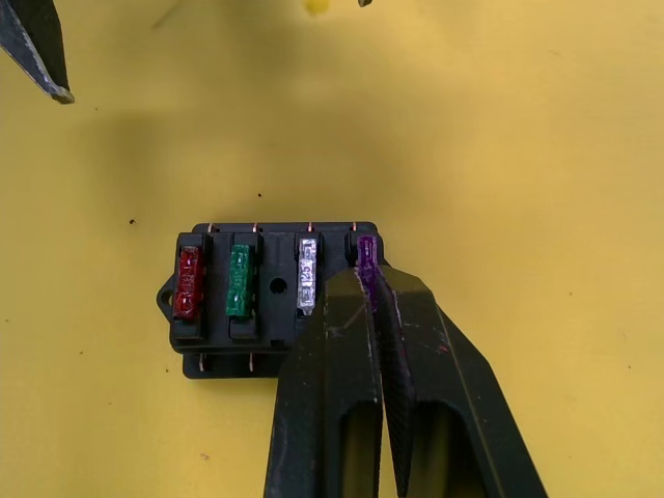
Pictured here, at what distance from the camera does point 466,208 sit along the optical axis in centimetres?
15.9

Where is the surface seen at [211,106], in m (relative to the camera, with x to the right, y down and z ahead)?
(-0.050, -0.058, 0.168)

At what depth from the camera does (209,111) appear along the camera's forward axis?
0.548 ft

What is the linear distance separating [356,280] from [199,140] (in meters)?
0.110

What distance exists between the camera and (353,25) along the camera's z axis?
0.183 meters

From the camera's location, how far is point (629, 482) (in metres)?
0.134

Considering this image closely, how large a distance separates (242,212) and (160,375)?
0.214 feet

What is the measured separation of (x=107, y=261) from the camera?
5.84 inches

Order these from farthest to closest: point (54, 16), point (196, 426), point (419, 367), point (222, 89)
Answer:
point (222, 89), point (196, 426), point (54, 16), point (419, 367)

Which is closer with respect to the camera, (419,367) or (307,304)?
(419,367)

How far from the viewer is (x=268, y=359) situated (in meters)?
0.135

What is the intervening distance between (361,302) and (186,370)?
0.087m

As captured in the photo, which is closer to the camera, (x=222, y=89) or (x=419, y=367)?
(x=419, y=367)

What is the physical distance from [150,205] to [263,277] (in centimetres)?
6.0

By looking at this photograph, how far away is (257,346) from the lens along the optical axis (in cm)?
12.5

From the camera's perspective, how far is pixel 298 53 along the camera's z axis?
17.8 cm

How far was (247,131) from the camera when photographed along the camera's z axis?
166mm

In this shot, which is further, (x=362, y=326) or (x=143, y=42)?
(x=143, y=42)

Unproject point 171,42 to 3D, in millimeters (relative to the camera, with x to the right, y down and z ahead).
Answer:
(-70, -89, 175)

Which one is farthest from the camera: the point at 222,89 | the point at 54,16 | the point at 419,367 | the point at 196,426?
the point at 222,89

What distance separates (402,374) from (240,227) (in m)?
0.093

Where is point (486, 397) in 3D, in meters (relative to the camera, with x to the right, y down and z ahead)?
(0.024, 0.023, 0.062)

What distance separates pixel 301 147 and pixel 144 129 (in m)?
0.064
